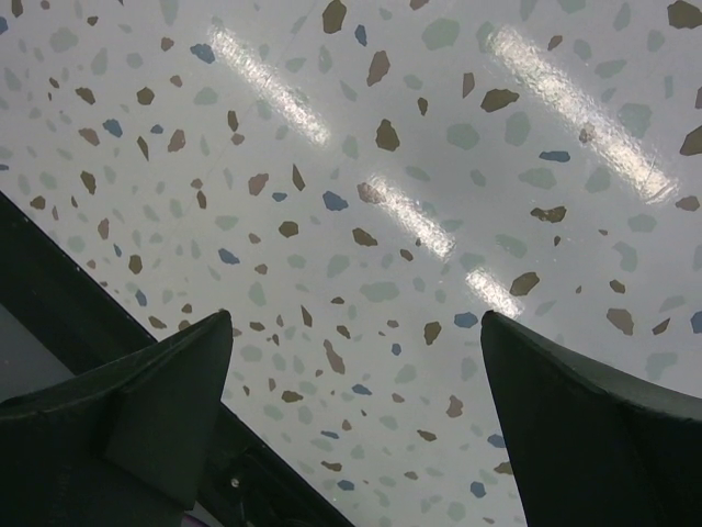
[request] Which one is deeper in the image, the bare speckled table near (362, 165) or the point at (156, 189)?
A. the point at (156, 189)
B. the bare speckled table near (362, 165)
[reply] A. the point at (156, 189)
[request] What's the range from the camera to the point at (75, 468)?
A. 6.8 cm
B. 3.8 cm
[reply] A. 6.8 cm
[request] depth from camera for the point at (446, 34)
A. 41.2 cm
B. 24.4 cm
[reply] B. 24.4 cm
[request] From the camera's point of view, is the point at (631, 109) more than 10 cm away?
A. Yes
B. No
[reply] A. Yes
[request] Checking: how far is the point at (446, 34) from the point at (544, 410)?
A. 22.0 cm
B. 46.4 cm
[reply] A. 22.0 cm
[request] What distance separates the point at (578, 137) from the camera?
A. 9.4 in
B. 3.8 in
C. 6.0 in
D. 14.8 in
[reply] A. 9.4 in
